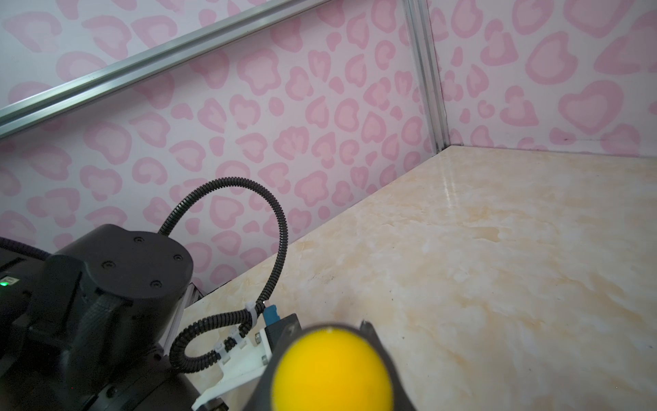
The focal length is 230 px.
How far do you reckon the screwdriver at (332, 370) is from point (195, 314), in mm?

461 mm

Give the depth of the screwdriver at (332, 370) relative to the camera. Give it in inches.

2.6 in

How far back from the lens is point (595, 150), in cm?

37.3 cm

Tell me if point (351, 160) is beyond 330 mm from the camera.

Yes

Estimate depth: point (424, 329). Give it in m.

0.238 m

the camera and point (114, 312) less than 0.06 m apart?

No

